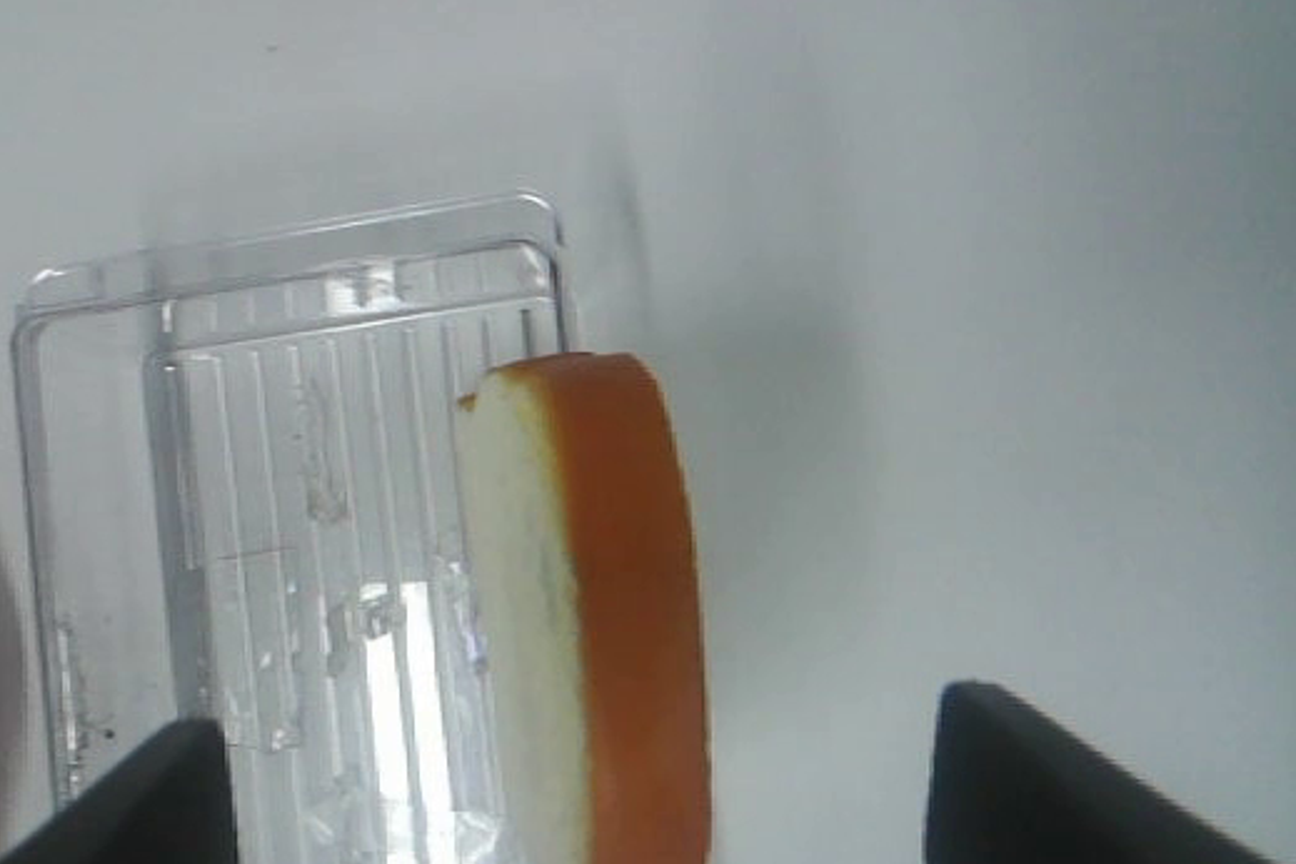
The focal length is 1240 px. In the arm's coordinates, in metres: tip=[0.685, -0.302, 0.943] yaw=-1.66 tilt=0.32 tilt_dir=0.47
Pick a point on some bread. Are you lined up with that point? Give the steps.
Bread: at (583, 550)
Spot straight below the gripper: (626, 634)
Offset right in the image: about -0.007 m
Offset up in the image: about 0.012 m
Image right, in the arm's axes = (cos(yaw), sin(yaw)) = (cos(-1.66), sin(-1.66)) = (-0.089, -0.996)
Image up, in the arm's axes = (-sin(yaw), cos(yaw)) = (0.996, -0.089)
Move = offset right * image right + offset up * image up = -0.007 * (-0.089, -0.996) + 0.012 * (0.996, -0.089) = (0.013, 0.006) m
Goal = tip + move = (0.685, -0.302) + (0.013, 0.006) = (0.698, -0.296) m
Distance to move = sqrt(0.013^2 + 0.006^2) = 0.014 m
Lined up (within 0.02 m)? 0.014 < 0.02, so yes
